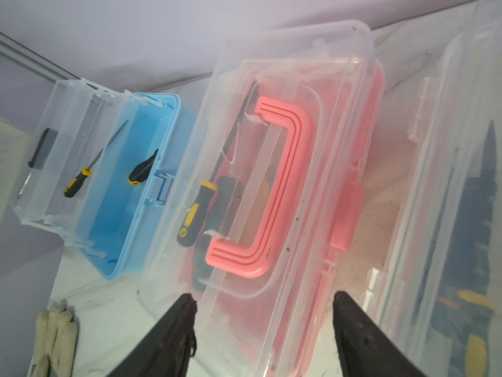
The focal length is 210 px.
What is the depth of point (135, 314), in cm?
35.0
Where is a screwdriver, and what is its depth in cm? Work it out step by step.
Location: (76, 183)
Edge pixels: (66, 197), (125, 120)
Size in pixels = sqrt((125 - 66)^2 + (197 - 120)^2) = 97 px
Physical size ≈ 15.7 cm
Distance from the camera = focal length * physical size / size in pixels = 210 * 15.7 / 97 = 34.0 cm
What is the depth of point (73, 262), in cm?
47.1
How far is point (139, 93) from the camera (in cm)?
36.0
